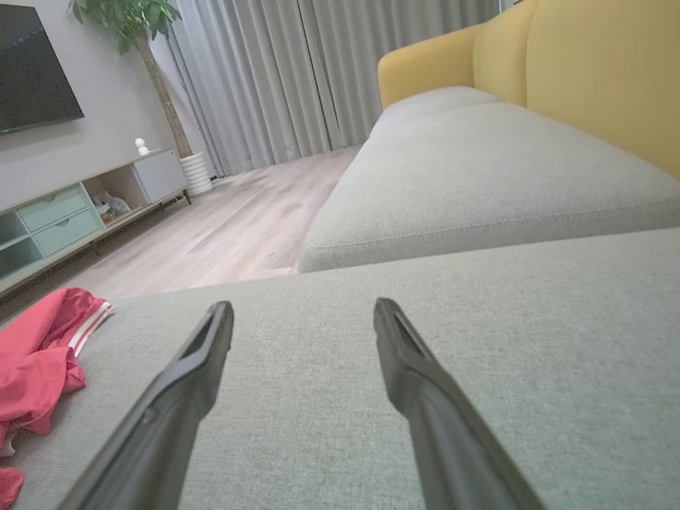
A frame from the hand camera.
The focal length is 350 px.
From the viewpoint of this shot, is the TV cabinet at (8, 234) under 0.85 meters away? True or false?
false

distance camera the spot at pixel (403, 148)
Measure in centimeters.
92.0

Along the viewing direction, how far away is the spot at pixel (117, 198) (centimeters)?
242.8

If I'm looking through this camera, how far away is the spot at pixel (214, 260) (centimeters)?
158.0

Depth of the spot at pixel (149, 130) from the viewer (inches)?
120.1

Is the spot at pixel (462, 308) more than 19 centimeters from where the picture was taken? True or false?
true

